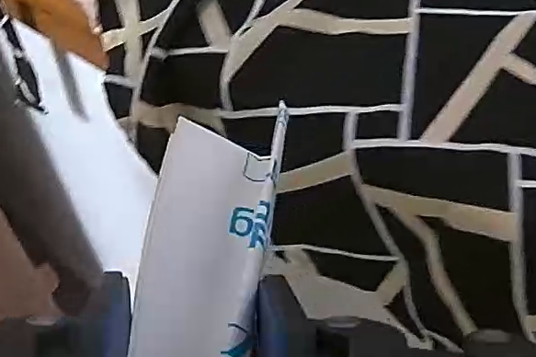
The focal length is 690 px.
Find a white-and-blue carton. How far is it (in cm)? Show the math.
Pixel: (199, 275)
Opposite edges: (137, 278), (255, 297)
Span in the image = √((255 − 137)² + (297 − 278)²) = 120 px
True span ≈ 2.1 cm
Distance from the camera = focal length × true span / span in the image = 690 × 2.1 / 120 = 12.1 cm
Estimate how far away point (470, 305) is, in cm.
24.1
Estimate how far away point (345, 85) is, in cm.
27.4
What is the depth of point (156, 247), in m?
0.121
